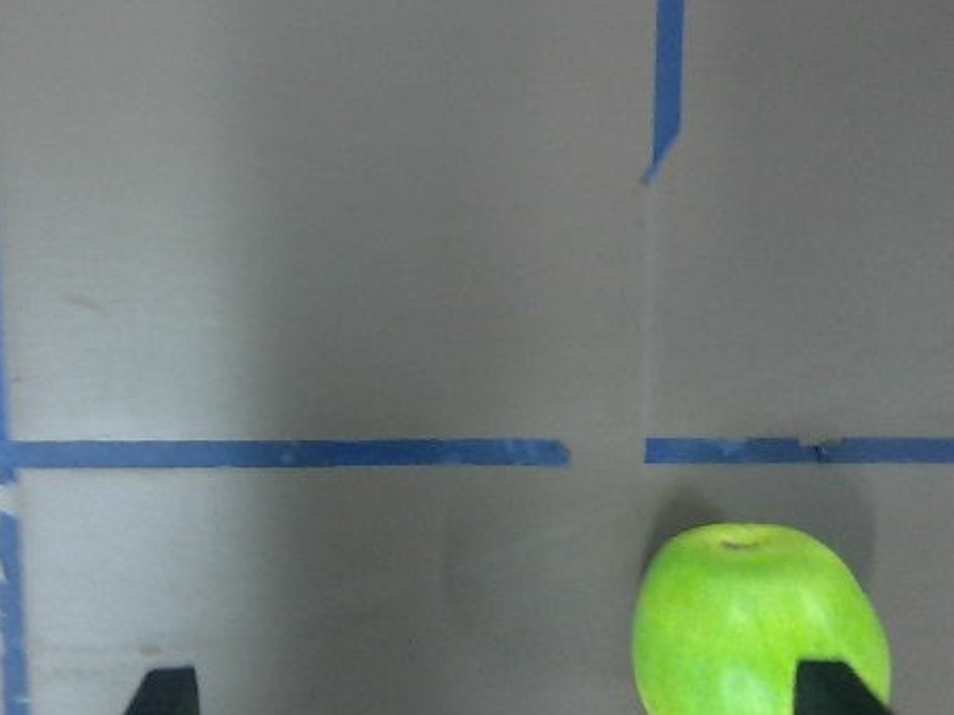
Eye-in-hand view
From the fingertips, the distance to the green apple at (741, 602) comes to 20 centimeters.
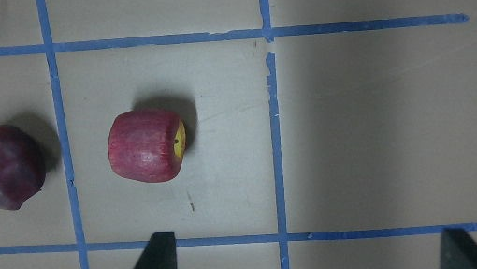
From the fingertips, the distance to the red apple at (148, 138) comes to 30 centimeters.
